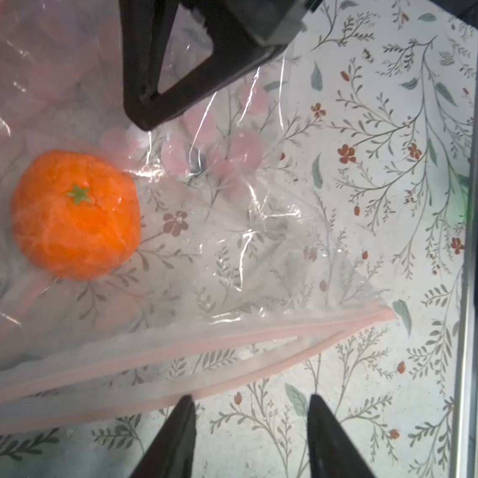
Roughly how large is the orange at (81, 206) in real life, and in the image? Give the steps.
Actual span: about 5.9 cm
Opposite edges: (48, 270), (105, 162)
Apparent span = sqrt((105 - 48)^2 + (270 - 162)^2) = 122 px
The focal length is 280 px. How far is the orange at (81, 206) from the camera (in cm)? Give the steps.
Distance = focal length * actual span / apparent span = 280 * 5.9 / 122 = 13.5 cm
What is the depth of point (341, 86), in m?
0.28
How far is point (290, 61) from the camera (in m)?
0.27
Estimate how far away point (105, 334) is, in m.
0.17
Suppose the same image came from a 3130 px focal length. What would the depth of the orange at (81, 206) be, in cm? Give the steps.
Distance = focal length * actual span / apparent span = 3130 * 5.9 / 122 = 151.4 cm
